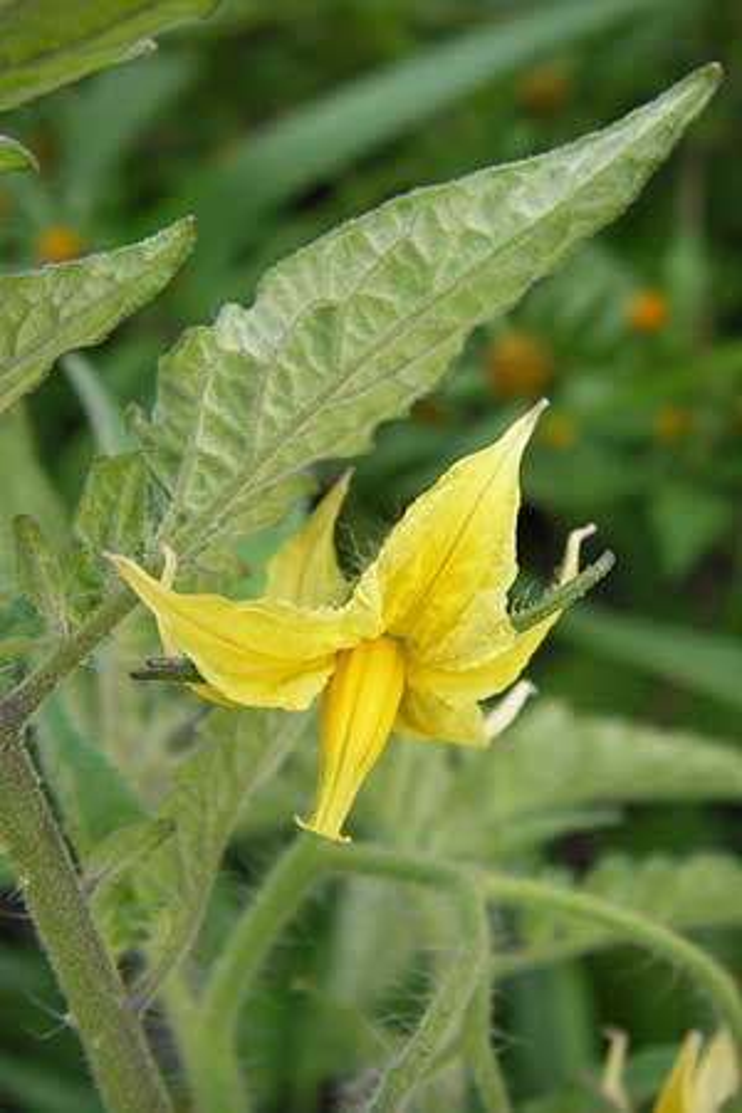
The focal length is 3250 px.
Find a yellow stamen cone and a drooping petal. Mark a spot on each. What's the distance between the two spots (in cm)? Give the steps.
Yellow stamen cone: at (354, 728), depth ≈ 15.7 cm
Drooping petal: at (255, 639), depth ≈ 15.1 cm
Offset in the image plane ≈ 0.6 cm
Depth offset = 15.7 − 15.1 = 0.6 cm
Total distance = √(offset in the image plane² + depth offset²) = √(0.6² + 0.6²) = 0.8 cm
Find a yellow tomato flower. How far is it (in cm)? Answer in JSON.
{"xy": [374, 626], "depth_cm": 15.6}
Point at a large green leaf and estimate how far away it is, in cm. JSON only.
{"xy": [377, 320], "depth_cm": 15.7}
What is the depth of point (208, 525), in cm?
15.9
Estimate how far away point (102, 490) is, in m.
0.159
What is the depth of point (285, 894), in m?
0.190
